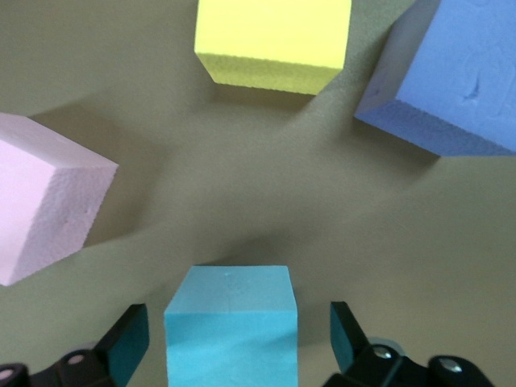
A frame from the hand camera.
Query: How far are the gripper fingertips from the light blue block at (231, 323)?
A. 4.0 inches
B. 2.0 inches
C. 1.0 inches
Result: C
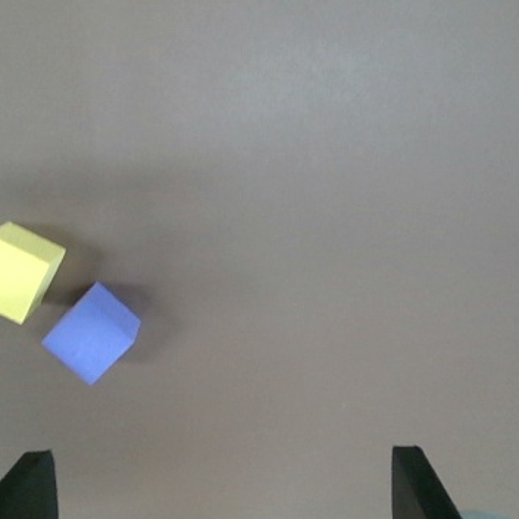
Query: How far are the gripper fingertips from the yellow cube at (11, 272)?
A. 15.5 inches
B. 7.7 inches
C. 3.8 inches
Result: A
